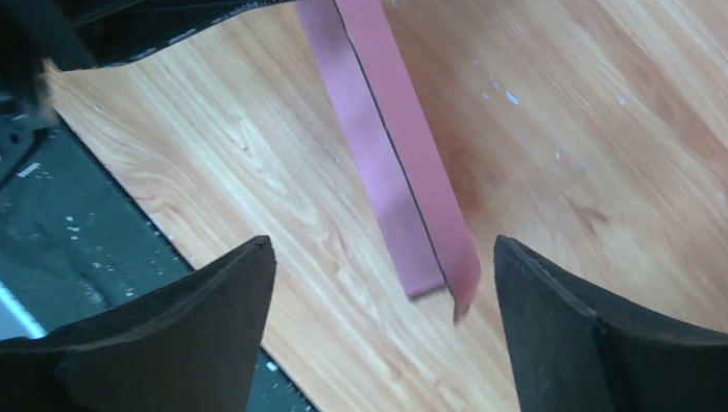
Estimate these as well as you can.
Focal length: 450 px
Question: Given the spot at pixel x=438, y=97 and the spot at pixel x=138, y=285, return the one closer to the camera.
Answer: Of the two, the spot at pixel x=438, y=97 and the spot at pixel x=138, y=285, the one nearest the camera is the spot at pixel x=438, y=97.

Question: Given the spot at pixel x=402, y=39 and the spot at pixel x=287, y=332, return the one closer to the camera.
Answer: Of the two, the spot at pixel x=402, y=39 and the spot at pixel x=287, y=332, the one nearest the camera is the spot at pixel x=402, y=39.

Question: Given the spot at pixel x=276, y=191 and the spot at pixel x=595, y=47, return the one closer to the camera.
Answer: Of the two, the spot at pixel x=276, y=191 and the spot at pixel x=595, y=47, the one nearest the camera is the spot at pixel x=595, y=47.

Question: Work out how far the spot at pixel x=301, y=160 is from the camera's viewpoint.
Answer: By my estimate, the spot at pixel x=301, y=160 is 26.0 centimetres from the camera.

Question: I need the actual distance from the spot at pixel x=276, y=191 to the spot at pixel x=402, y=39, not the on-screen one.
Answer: A straight line from the spot at pixel x=276, y=191 to the spot at pixel x=402, y=39 would be 11.2 centimetres long.

